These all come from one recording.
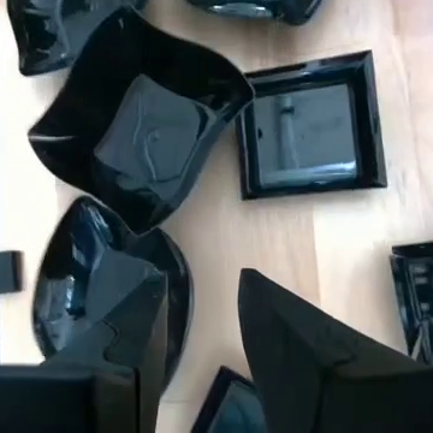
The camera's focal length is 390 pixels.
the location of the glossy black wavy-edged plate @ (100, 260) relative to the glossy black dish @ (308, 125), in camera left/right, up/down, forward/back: 10.5 centimeters to the left, 6.8 centimeters down and 2.0 centimeters forward
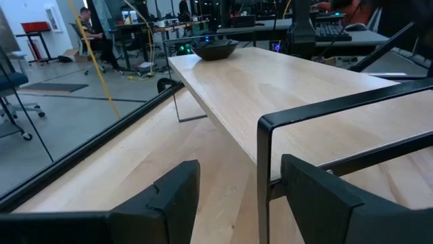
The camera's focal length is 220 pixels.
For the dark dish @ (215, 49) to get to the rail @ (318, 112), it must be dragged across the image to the right.
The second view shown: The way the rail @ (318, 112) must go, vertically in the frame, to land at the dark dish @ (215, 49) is up.
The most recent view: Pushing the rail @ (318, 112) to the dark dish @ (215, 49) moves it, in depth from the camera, farther
